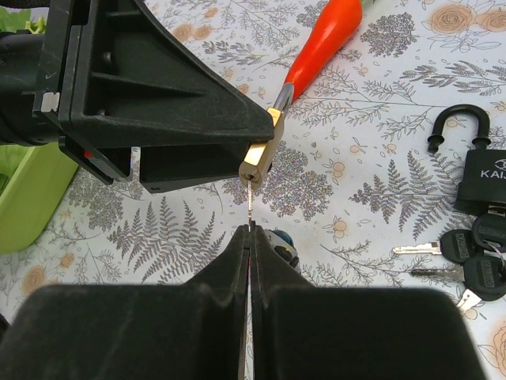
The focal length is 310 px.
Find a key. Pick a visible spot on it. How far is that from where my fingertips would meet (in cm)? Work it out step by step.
Where the fingertips would meet: at (250, 233), depth ≈ 14.9 cm
Key: at (489, 226), depth ≈ 22.7 cm
Ahead = object depth − fingertip depth = 22.7 − 14.9 = 7.8 cm
Right of the fingertips ≈ 17.6 cm
Down from the fingertips ≈ 0.5 cm
Straight-line distance = √(ahead² + right² + down²) = √(7.8² + 17.6² + 0.5²) = 19.3 cm
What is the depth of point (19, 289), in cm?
39.7
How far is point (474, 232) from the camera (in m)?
0.229
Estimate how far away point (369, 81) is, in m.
0.329
